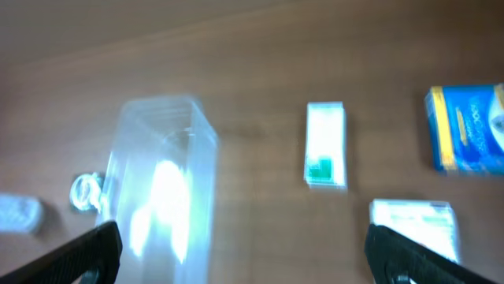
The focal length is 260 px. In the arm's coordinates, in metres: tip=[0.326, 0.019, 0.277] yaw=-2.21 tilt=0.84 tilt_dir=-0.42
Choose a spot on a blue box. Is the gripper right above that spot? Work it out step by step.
Blue box: at (465, 106)
Where the gripper would land: (298, 243)
Error right in the image ~ 0.230 m
Error up in the image ~ 0.166 m
Image right, in the arm's axes = (cos(yaw), sin(yaw)) = (cos(-2.21), sin(-2.21)) = (-0.597, -0.803)
Image up, in the arm's axes = (-sin(yaw), cos(yaw)) = (0.803, -0.597)
Move = error right * image right + error up * image up = 0.230 * (-0.597, -0.803) + 0.166 * (0.803, -0.597) = (-0.004, -0.284) m
Target = tip + move = (0.326, 0.019) + (-0.004, -0.284) = (0.322, -0.265) m
Length of the move = sqrt((-0.004)**2 + (-0.284)**2) = 0.284 m
Lined up (within 0.02 m)? 0.284 >= 0.02, so no
